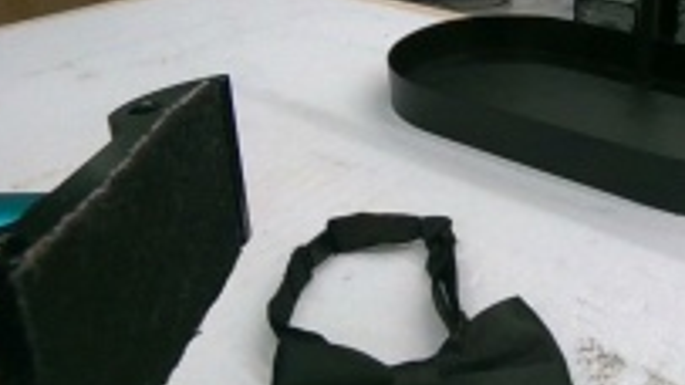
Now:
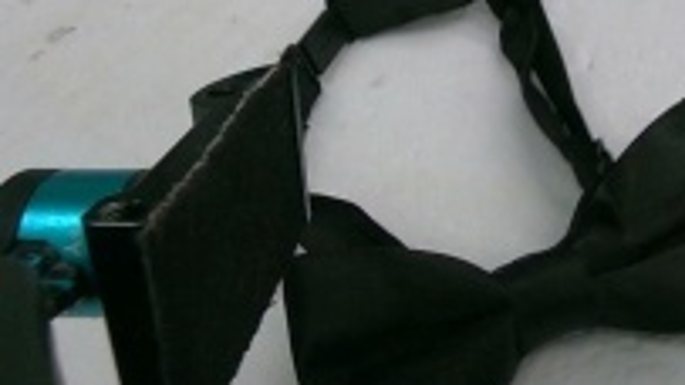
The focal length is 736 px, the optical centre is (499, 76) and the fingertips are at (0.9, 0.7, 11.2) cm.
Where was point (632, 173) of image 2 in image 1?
[476, 327]
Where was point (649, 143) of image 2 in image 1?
[490, 314]
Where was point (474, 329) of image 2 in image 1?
out of view
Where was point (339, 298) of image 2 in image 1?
[299, 364]
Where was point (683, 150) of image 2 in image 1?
[508, 320]
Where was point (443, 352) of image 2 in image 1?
out of view
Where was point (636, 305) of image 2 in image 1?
out of view
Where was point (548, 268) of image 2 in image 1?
[418, 369]
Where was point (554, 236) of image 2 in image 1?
[426, 356]
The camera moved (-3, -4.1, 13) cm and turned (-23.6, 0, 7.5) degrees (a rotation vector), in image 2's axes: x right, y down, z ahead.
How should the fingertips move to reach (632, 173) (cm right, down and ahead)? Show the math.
Match in image 1: (476, 327)
Lens distortion: small
With the camera's turn undone = (476, 327) rotated by (23.6, 0, -7.5) degrees = (489, 16)
Disparity in y = 16 - 173 = -157 px
Pixels from centre = 16 - 76 = -60 px
Depth = (focal length * move down - pixels from centre * move ahead) / disparity = (736 * (-4.1) - (-60) * 13) / (-157) = (-3017.6 - (-780)) / (-157) = -2237.6 / (-157) = 14.3 cm
Right of the camera = (x - centre x) * depth / focal length = (632 - 499) * 14.3 / 736 = 2.6 cm
Down from the camera = (y - centre y) * depth / focal length = (173 - 76) * 14.3 / 736 = 1.9 cm
From the fingertips = (right, down, depth) - fingertips = (2.6, 1.9, 14.3) - (0.9, 0.7, 11.2) = (1.7, 1.2, 3.1) cm
Would the fingertips close on that exact spot? no
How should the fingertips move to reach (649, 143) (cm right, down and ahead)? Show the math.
Match in image 1: (490, 314)
Lens distortion: small
With the camera's turn undone = (490, 314) rotated by (23.6, 0, -7.5) degrees = (501, 3)
Disparity in x = 501 - 649 = -148 px
Pixels from centre = 501 - 499 = 2 px
Depth = (focal length * move right - pixels from centre * move ahead) / disparity = (736 * (-3) - 2 * 13) / (-148) = (-2208 - 26) / (-148) = -2234 / (-148) = 15.1 cm
Right of the camera = (x - centre x) * depth / focal length = (649 - 499) * 15.1 / 736 = 3.1 cm
Down from the camera = (y - centre y) * depth / focal length = (143 - 76) * 15.1 / 736 = 1.4 cm
From the fingertips = (right, down, depth) - fingertips = (3.1, 1.4, 15.1) - (0.9, 0.7, 11.2) = (2.2, 0.7, 3.9) cm
Would the fingertips close on that exact spot? no
